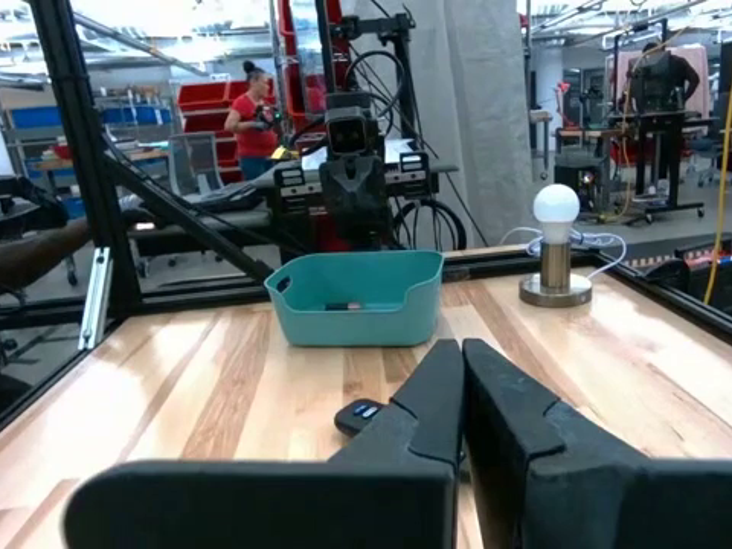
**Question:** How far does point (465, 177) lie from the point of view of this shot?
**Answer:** ~8 ft

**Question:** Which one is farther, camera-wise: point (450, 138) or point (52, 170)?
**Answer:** point (52, 170)

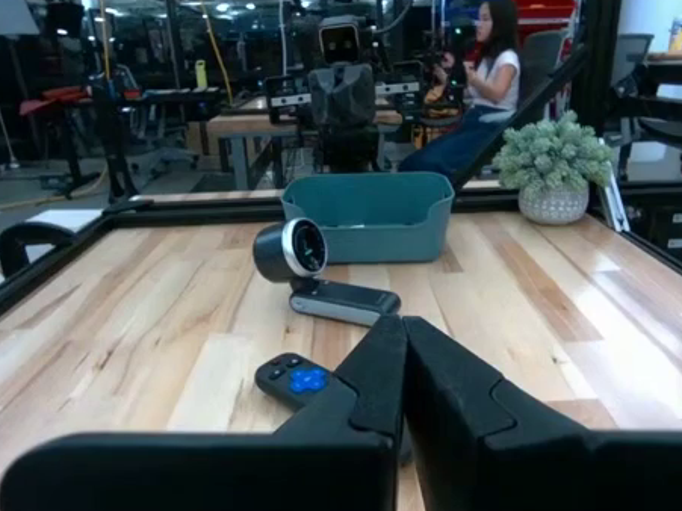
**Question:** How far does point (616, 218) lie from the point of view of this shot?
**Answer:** ~2 ft

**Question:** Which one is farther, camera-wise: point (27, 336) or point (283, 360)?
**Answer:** point (27, 336)

